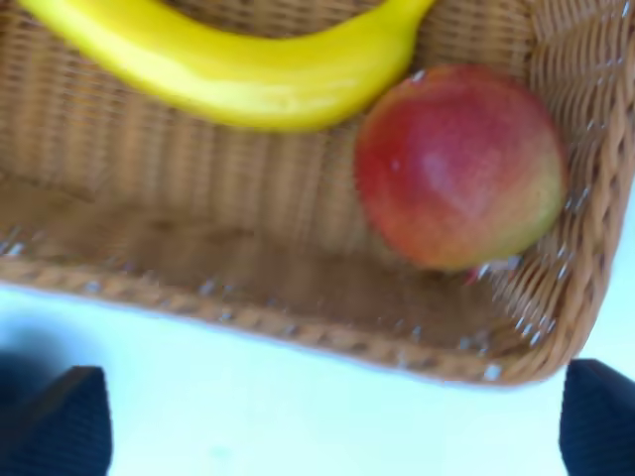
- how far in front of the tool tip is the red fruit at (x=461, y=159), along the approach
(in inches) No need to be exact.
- about 5 inches
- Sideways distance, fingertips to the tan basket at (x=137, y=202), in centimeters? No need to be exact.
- 9 centimeters left
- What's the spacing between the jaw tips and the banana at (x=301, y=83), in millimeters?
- about 161 millimeters
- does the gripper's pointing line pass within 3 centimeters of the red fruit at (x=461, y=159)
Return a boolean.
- false
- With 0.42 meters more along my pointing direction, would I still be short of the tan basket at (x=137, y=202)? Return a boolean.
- false
